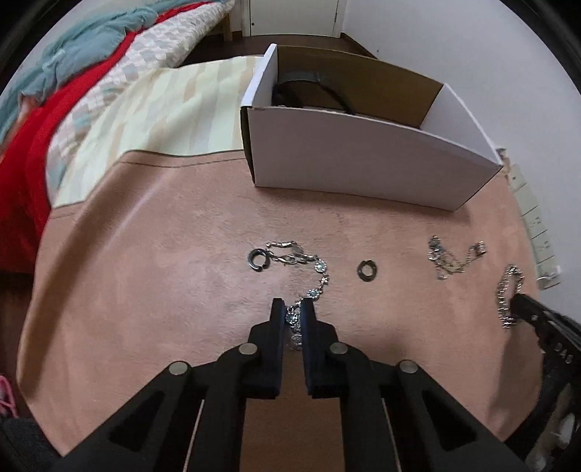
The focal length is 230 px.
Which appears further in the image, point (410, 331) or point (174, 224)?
point (174, 224)

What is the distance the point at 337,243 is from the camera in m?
0.146

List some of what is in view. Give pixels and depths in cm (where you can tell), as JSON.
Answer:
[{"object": "pink blanket", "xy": [160, 276], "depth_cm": 12.9}, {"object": "white open cardboard box", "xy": [366, 158], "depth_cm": 12.5}, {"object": "thin silver beaded bracelet", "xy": [320, 268]}]

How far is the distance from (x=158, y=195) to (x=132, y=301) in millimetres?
83

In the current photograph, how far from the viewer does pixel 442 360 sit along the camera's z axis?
0.113 meters

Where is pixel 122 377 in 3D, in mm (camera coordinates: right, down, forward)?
(-112, 92, 96)

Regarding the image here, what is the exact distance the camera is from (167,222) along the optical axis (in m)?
0.145

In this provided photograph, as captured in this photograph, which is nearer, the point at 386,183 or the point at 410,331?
the point at 410,331

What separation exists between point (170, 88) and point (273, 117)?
241mm

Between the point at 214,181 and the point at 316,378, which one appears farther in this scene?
the point at 214,181

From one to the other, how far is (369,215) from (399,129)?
0.229ft

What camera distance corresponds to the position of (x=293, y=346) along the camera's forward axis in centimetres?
11.8

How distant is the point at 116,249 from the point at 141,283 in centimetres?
3.8

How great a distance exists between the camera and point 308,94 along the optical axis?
0.194 meters

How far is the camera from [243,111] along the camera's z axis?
10.1 centimetres

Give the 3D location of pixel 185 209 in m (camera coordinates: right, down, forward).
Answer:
(-0.075, -0.020, 0.150)

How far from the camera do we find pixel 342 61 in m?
0.157

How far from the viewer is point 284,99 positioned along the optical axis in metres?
0.165
